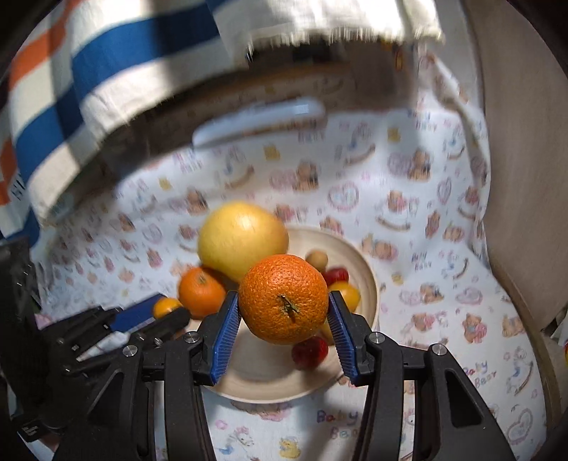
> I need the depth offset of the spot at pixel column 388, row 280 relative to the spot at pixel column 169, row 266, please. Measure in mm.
-63 millimetres
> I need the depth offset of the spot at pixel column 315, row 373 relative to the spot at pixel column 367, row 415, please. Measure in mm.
94 millimetres
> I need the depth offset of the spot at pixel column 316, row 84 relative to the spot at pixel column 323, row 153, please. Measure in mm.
50 millimetres
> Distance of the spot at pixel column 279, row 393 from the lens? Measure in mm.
125 millimetres
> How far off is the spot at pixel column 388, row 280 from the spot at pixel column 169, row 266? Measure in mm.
301 millimetres
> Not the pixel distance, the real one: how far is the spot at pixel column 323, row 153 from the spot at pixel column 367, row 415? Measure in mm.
215 millimetres
